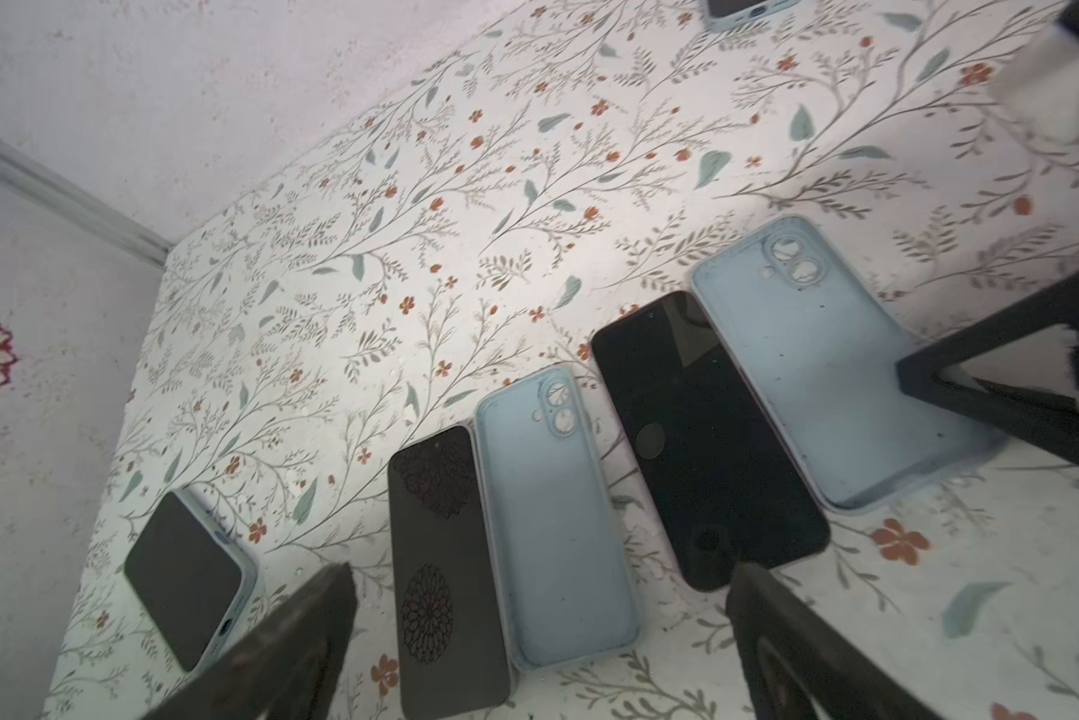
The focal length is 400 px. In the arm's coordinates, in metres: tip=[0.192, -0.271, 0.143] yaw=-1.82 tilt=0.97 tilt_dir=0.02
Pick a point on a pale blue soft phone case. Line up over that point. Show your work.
Pale blue soft phone case: at (817, 346)
Spot straight below the gripper: (632, 577)
Offset right in the image ~ 0.113 m
Offset up in the image ~ 0.105 m
Image right, in the arm's axes = (cos(yaw), sin(yaw)) = (cos(-1.82), sin(-1.82)) = (-0.247, -0.969)
Image up, in the arm's axes = (-sin(yaw), cos(yaw)) = (0.969, -0.247)
Move = offset right * image right + offset up * image up = 0.113 * (-0.247, -0.969) + 0.105 * (0.969, -0.247) = (0.074, -0.135) m
Goal = tip + move = (0.192, -0.271) + (0.074, -0.135) = (0.266, -0.406) m
Length of the move = sqrt(0.074**2 + (-0.135)**2) = 0.154 m
Lined up to begin with (within 0.02 m)? 0.154 >= 0.02, so no
